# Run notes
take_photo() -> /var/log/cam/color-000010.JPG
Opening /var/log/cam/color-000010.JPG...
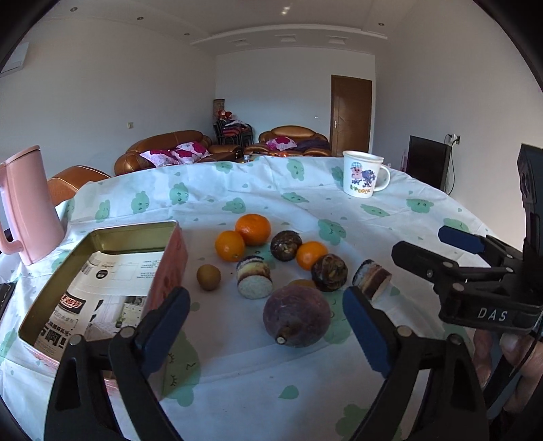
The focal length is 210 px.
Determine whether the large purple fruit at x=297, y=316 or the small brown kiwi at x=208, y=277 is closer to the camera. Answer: large purple fruit
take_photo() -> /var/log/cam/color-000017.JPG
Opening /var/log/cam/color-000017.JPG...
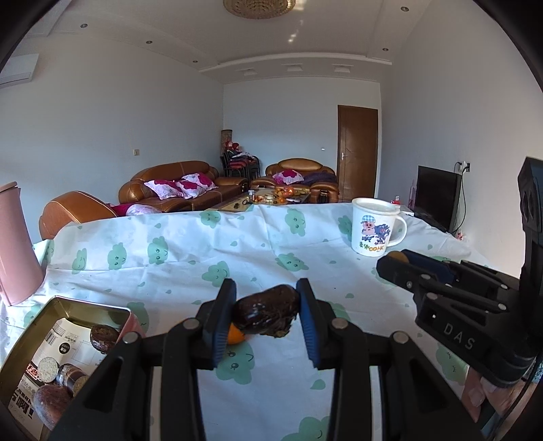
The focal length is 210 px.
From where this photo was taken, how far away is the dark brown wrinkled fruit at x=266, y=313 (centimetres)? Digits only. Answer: 9.1
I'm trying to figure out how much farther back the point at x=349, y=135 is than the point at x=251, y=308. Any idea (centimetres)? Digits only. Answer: 368.3
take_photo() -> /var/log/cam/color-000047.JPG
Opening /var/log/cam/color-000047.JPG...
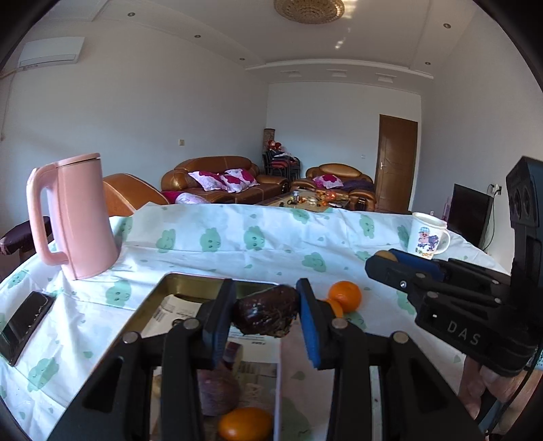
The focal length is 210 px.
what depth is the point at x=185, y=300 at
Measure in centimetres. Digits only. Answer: 26.1
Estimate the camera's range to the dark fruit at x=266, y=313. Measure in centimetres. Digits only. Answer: 9.2
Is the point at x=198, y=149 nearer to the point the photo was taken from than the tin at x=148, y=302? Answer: Nope
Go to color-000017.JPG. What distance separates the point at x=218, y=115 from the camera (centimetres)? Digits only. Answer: 412.2
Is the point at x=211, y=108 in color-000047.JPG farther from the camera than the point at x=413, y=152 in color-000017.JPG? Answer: Yep
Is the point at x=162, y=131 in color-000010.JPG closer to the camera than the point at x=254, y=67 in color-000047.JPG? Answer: Yep
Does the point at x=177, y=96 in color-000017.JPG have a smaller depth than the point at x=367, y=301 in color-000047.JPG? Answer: Nope
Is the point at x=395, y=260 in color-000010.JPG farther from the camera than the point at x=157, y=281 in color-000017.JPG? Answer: Nope
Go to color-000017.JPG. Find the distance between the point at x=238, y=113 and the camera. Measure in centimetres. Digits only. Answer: 421.9
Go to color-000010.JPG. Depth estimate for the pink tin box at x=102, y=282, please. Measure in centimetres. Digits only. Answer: 19.6
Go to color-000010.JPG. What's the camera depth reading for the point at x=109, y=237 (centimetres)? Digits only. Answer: 23.6
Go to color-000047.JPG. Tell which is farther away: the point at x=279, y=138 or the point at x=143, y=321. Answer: point at x=279, y=138
